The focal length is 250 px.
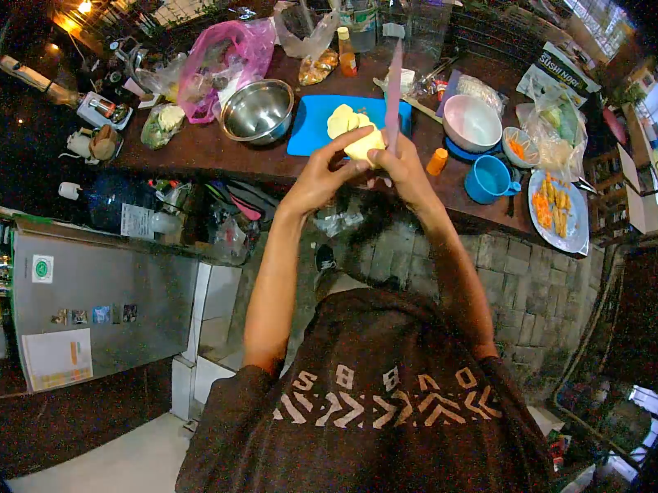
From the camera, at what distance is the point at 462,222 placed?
1.47 metres

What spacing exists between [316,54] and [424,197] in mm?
557

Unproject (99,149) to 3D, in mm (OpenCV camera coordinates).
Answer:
(-1041, -460, 730)

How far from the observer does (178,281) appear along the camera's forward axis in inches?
44.69

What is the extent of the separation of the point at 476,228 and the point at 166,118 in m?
1.76

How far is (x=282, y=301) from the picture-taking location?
37.3 cm

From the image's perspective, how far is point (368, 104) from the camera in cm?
59.2

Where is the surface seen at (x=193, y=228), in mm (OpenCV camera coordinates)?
(-727, -100, 1223)

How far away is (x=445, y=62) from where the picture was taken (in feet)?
1.76

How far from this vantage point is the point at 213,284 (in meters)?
1.26

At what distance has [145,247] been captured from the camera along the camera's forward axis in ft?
3.38

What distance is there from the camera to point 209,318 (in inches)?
48.23

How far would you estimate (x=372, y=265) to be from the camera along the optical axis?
1453mm

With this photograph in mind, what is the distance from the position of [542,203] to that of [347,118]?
55.2 centimetres

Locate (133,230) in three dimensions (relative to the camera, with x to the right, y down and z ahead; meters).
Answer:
(-0.953, -0.087, 0.968)

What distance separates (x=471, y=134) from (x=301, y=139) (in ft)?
1.41
